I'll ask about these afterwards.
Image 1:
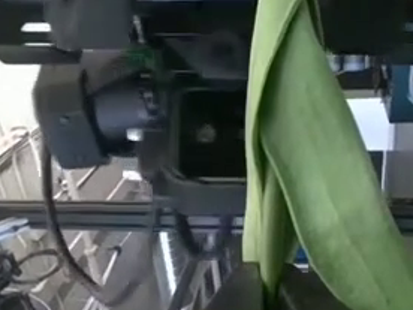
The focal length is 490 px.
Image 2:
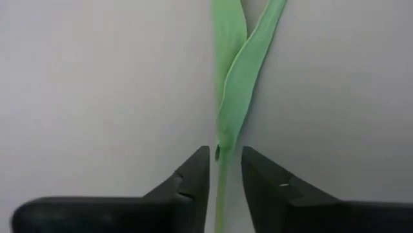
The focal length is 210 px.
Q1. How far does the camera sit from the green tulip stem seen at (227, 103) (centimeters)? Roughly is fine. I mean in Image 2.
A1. 11 cm

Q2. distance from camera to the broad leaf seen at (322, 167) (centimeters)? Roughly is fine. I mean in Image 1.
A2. 9 cm

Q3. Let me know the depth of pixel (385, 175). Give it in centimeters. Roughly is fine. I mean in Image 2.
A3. 9 cm

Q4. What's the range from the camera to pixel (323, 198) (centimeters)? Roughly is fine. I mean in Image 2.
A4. 6 cm

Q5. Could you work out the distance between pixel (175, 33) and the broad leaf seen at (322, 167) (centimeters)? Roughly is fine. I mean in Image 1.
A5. 11 cm

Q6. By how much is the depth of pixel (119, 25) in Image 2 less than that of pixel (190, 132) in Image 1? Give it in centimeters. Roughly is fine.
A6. 6 cm

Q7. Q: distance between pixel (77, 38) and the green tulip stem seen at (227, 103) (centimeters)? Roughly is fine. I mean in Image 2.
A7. 13 cm

